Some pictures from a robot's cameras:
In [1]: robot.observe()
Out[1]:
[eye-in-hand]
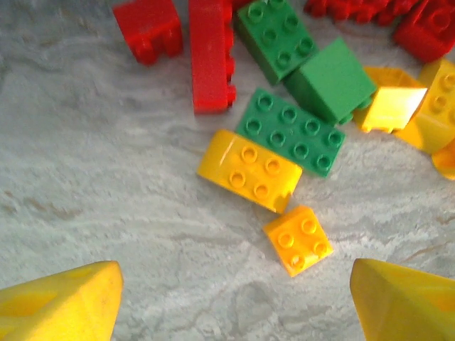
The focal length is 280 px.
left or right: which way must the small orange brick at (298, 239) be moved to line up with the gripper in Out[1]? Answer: left
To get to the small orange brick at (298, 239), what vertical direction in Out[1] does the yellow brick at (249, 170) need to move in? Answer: down
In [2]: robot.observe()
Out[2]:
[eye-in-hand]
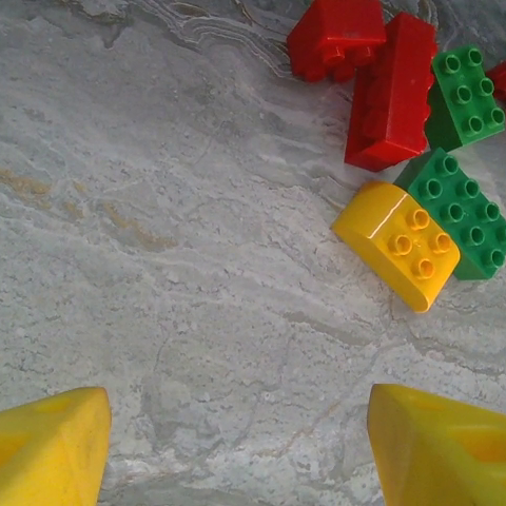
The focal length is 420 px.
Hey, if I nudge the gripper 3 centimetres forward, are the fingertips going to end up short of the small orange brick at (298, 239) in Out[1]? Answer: yes
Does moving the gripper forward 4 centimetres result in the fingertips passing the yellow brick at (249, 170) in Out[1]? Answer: no
